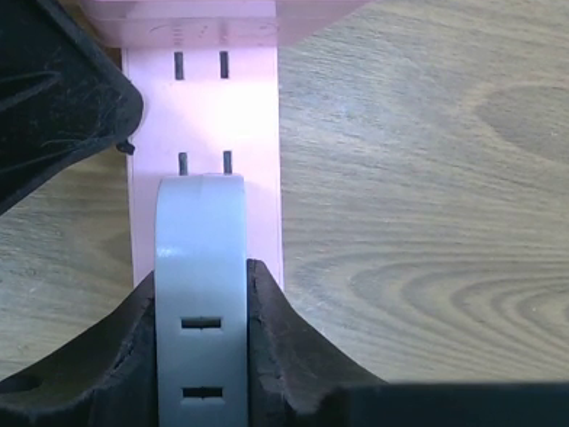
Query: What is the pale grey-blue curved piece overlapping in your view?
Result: The pale grey-blue curved piece overlaps a pink strip with slots in it.
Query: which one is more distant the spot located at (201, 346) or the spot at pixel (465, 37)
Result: The spot at pixel (465, 37)
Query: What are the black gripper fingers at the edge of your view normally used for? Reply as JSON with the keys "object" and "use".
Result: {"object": "black gripper fingers", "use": "grasping and holding objects"}
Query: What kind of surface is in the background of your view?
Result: A wood-grain surface
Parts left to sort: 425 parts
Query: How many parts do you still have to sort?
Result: You still have 425 parts left to sort.
